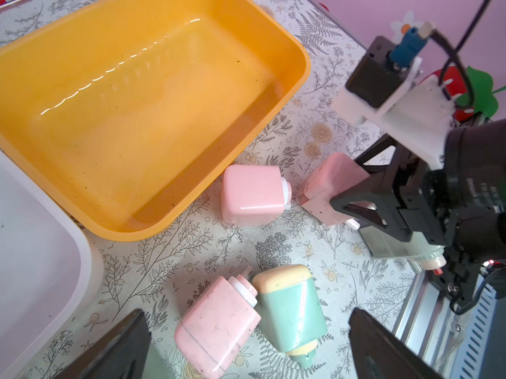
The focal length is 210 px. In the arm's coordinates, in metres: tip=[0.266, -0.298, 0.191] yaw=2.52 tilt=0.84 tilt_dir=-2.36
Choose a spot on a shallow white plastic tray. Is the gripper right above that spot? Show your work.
Shallow white plastic tray: pixel (30, 269)
Spot straight below the gripper: (230, 298)
Offset right in the picture ~ -0.208 m
Offset up in the picture ~ 0.024 m
Picture right, in the arm's axes = (cos(yaw), sin(yaw)) = (cos(2.52), sin(2.52)) = (-0.813, 0.582)
Picture up, in the arm's axes = (-sin(yaw), cos(yaw)) = (-0.582, -0.813)
Move = offset right * picture right + offset up * picture up = -0.208 * (-0.813, 0.582) + 0.024 * (-0.582, -0.813) = (0.155, -0.141) m
Target = tip + move = (0.266, -0.298) + (0.155, -0.141) = (0.421, -0.439) m
Distance to move = sqrt(0.155**2 + (-0.141)**2) = 0.210 m
Lined up (within 0.02 m)? 0.210 >= 0.02, so no
